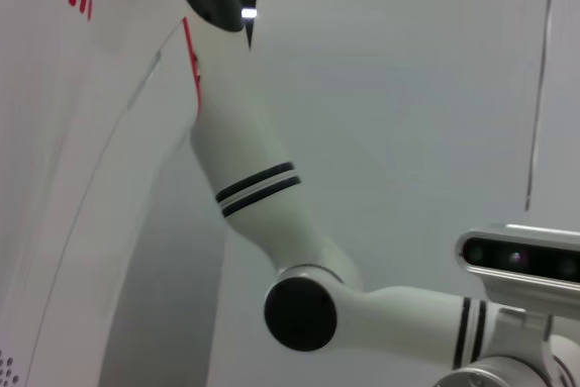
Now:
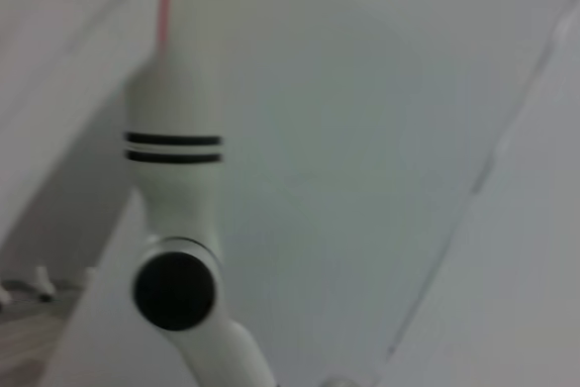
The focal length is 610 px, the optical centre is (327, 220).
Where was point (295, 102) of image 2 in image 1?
[333, 151]
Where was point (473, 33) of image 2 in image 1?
[469, 29]
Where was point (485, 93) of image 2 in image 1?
[502, 75]
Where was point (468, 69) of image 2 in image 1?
[477, 61]
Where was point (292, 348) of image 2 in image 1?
[416, 380]
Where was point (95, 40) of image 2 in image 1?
[143, 96]
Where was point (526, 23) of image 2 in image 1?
[514, 1]
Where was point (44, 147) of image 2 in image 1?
[130, 198]
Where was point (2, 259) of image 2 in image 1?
out of view
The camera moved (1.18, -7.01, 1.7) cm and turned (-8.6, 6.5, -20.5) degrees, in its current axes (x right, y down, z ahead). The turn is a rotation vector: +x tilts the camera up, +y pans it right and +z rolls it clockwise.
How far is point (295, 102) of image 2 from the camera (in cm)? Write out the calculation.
Same point in image 1: (333, 151)
Lens distortion: small
With the camera's turn undone = (333, 151) rotated by (8.6, -6.5, 20.5) degrees = (305, 52)
Disparity in y = 52 - 102 = -50 px
Pixels from centre = 52 - 220 = -168 px
Depth = (focal length * move down - pixels from centre * move ahead) / disparity = (610 * (-7.01) - (-168) * 1.7) / (-50) = (-4276.1 - (-285.6)) / (-50) = -3990.5 / (-50) = 79.8 cm
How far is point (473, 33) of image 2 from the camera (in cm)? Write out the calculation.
Same point in image 1: (469, 29)
Lens distortion: small
With the camera's turn undone = (469, 29) rotated by (8.6, -6.5, 20.5) degrees = (480, -16)
Disparity in y = -16 - 33 = -49 px
Pixels from centre = -16 - 220 = -236 px
Depth = (focal length * move down - pixels from centre * move ahead) / disparity = (610 * (-7.01) - (-236) * 1.7) / (-49) = (-4276.1 - (-401.2)) / (-49) = -3874.9 / (-49) = 79.1 cm
